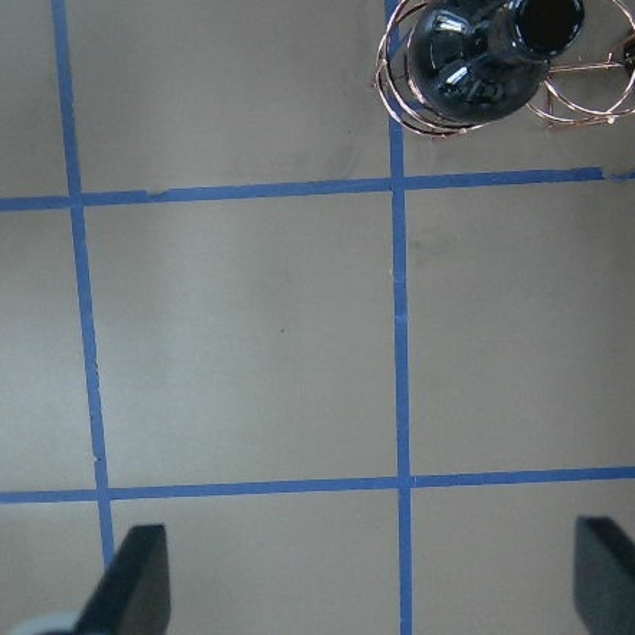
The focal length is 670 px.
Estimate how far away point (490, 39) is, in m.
0.28
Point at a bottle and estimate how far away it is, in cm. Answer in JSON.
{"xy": [484, 43], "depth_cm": 28.9}
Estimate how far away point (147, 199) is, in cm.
50.1
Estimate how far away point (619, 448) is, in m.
0.53
